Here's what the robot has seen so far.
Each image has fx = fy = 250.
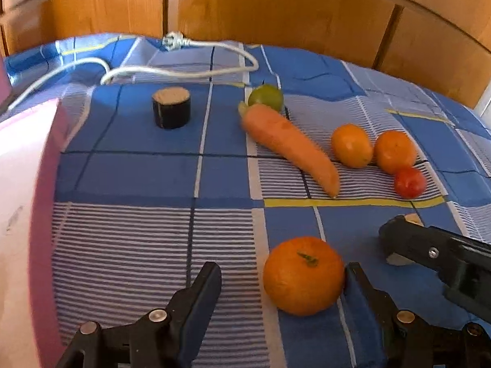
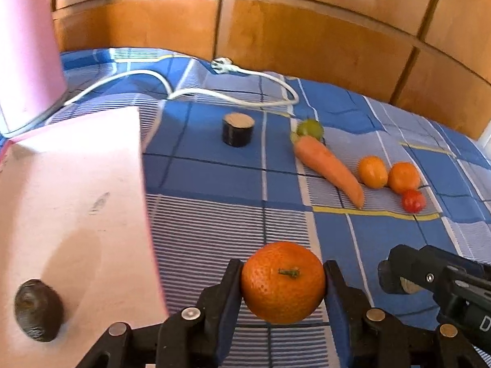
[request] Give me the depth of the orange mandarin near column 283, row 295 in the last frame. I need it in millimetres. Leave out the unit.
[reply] 97
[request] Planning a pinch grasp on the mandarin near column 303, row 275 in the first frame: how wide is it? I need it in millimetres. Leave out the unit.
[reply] 38
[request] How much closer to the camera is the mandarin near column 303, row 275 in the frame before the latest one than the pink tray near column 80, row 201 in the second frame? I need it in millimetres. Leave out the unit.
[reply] 63
